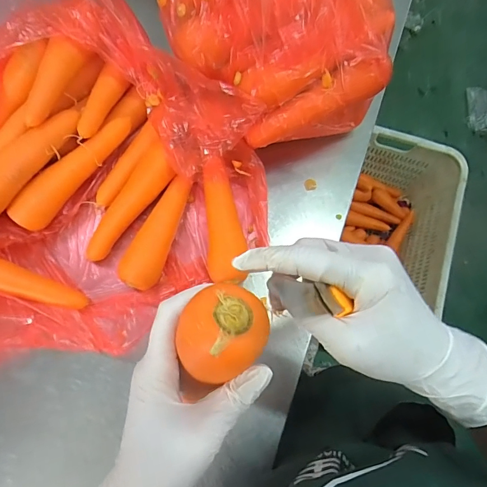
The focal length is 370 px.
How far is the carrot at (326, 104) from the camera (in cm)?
40.5
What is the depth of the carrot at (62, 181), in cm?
45.3
